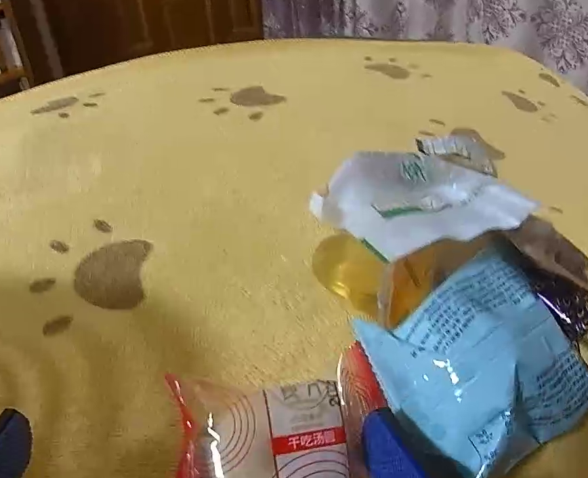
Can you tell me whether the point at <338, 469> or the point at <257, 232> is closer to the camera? the point at <338, 469>
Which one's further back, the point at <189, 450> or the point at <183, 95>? the point at <183, 95>
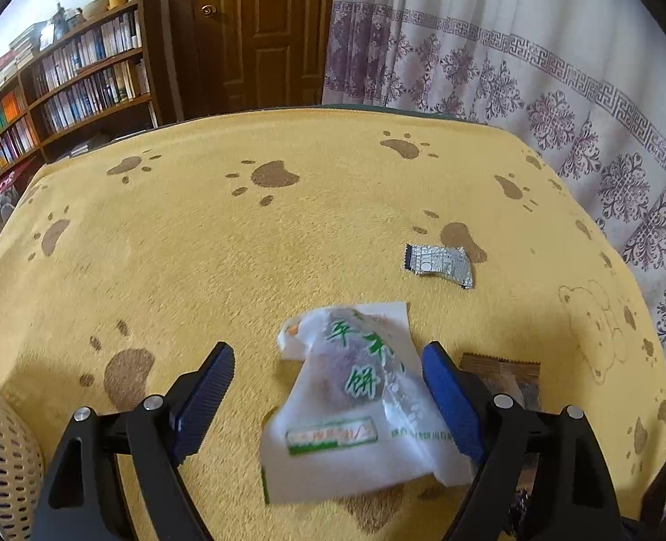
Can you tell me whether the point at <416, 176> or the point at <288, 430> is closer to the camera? the point at <288, 430>
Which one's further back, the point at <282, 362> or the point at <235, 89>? the point at <235, 89>
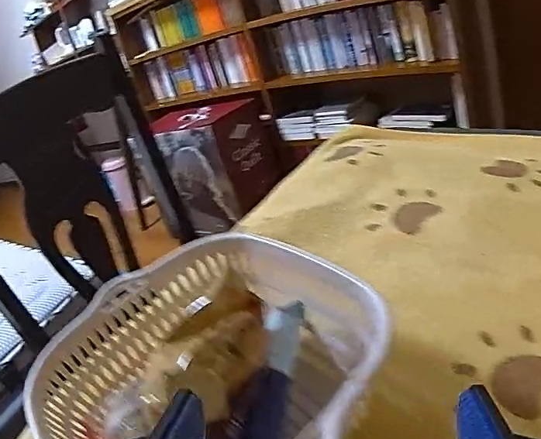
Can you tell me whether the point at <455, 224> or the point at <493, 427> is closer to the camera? the point at <493, 427>
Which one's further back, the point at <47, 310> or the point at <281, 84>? the point at <281, 84>
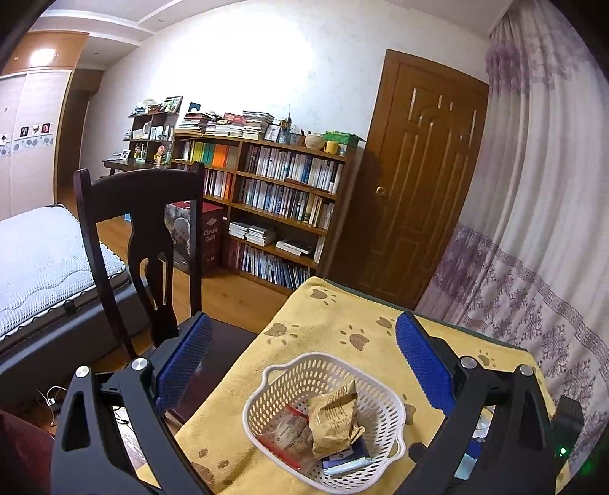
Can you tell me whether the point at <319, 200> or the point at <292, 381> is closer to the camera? the point at <292, 381>
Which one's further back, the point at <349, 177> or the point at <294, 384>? the point at <349, 177>
